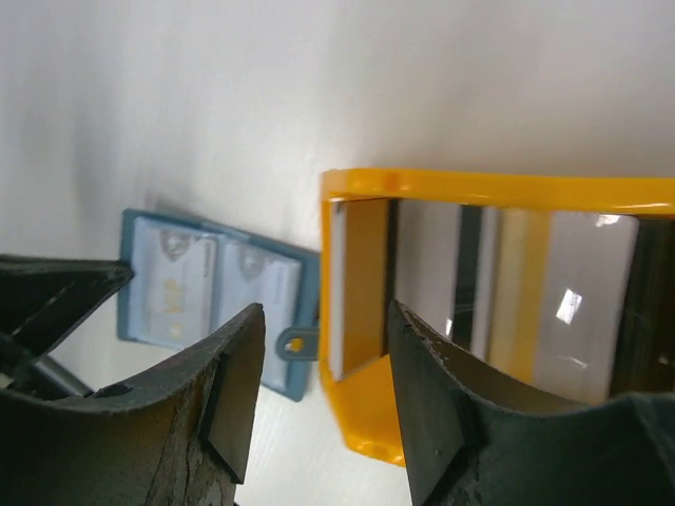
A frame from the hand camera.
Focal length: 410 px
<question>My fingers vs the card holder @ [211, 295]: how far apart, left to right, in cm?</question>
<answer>8.7 centimeters left</answer>
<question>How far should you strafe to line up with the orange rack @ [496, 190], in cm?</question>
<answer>5.7 centimeters right</answer>
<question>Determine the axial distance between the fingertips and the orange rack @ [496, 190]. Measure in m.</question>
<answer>0.026 meters</answer>
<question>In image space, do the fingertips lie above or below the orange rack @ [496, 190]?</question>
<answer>Below</answer>
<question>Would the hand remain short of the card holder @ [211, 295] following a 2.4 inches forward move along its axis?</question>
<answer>Yes</answer>
